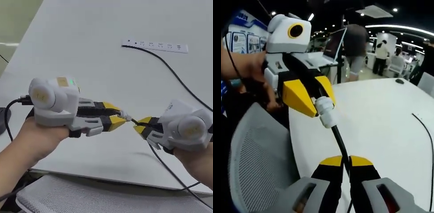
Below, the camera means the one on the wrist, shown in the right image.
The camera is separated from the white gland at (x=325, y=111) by 93 mm.
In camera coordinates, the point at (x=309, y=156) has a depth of 245 mm.
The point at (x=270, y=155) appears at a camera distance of 201 mm.
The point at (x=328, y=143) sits 280 mm from the camera.
